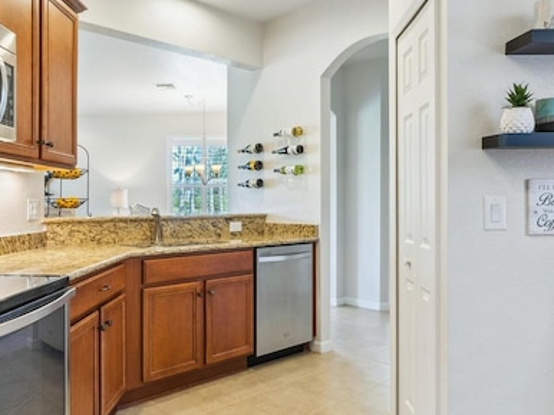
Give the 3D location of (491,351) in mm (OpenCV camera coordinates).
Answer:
(748, 503, 1844)

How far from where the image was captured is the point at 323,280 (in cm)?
398

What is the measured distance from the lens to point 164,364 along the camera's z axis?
9.76 feet

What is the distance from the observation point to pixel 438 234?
1906 millimetres

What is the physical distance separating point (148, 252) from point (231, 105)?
221 centimetres

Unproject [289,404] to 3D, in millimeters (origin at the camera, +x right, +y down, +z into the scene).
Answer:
(63, 1115, 2907)

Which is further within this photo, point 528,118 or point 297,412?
point 297,412

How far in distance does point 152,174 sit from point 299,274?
5283mm

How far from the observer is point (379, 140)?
211 inches

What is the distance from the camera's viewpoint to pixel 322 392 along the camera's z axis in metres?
3.09

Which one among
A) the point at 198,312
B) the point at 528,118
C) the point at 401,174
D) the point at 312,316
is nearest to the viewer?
the point at 528,118

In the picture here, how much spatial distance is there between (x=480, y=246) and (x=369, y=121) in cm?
376

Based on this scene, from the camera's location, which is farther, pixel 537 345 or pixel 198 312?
pixel 198 312

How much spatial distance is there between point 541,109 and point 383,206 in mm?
3689

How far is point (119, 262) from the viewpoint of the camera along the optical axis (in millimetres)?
2679

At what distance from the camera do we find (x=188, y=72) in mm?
5734

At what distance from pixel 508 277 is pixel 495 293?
7 cm

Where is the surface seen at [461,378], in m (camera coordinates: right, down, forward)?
(0.64, 0.60, 1.84)

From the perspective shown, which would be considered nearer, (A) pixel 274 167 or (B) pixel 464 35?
(B) pixel 464 35

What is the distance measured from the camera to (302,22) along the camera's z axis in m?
4.05

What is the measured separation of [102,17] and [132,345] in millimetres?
2063

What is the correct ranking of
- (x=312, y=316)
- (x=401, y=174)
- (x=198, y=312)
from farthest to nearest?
(x=312, y=316) → (x=198, y=312) → (x=401, y=174)

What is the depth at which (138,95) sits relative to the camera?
6.98 metres
